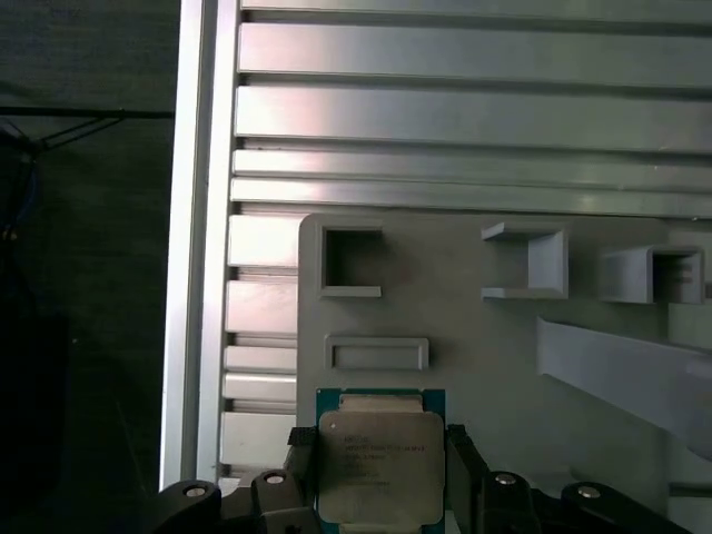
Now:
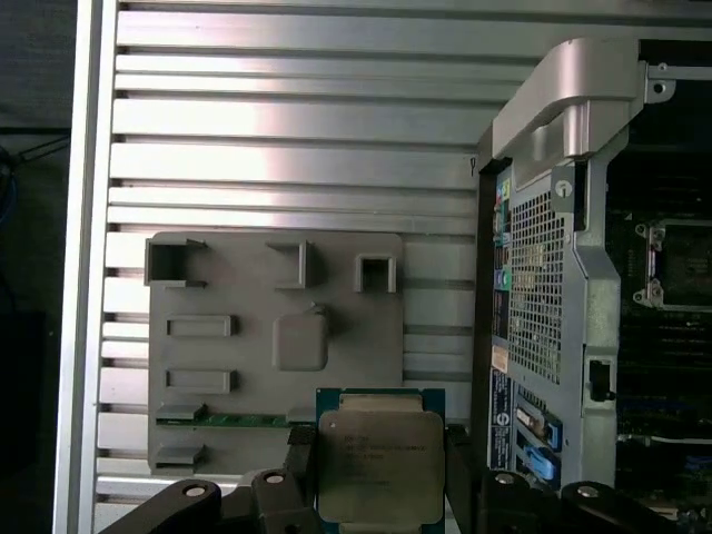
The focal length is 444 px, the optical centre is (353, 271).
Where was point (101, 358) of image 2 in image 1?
[223, 399]
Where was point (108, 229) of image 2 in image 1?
[231, 211]
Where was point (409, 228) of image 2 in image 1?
[672, 212]
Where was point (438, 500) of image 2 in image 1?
on the gripper
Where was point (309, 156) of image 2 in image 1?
[527, 107]
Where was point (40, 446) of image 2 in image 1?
[62, 465]
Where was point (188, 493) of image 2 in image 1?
on the gripper
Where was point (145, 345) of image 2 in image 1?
[289, 380]
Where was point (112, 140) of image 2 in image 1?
[238, 83]
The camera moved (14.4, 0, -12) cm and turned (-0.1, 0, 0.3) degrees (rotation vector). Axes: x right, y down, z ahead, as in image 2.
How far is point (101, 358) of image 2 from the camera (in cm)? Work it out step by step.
Match in image 1: (223, 399)
Lens distortion: small
With the camera's turn undone = (223, 399) rotated by (0.1, 0, -0.3) degrees = (224, 399)
Shift in x = 224 - 101 = 123 px
Pixels from centre = 224 - 353 = -129 px
Depth = (focal length · move right - pixels from centre · move ahead) / shift = (444 · 14.4 - (-129) · (-12)) / 123 = (6393.6 - 1548) / 123 = 4845.6 / 123 = 39.4 cm
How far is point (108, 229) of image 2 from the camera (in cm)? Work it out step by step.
Match in image 1: (231, 211)
Lens distortion: small
With the camera's turn undone = (231, 211) rotated by (0.1, 0, -0.3) degrees = (231, 211)
Shift in x = 231 - 108 = 123 px
Pixels from centre = 231 - 353 = -122 px
Depth = (focal length · move right - pixels from centre · move ahead) / shift = (444 · 14.4 - (-122) · (-12)) / 123 = (6393.6 - 1464) / 123 = 4929.6 / 123 = 40.1 cm
